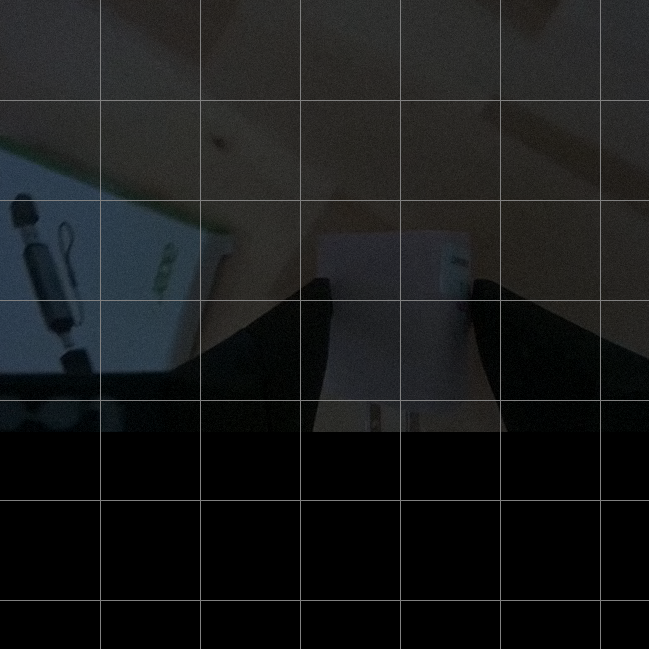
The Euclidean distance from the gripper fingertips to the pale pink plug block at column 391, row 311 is 1 centimeter.
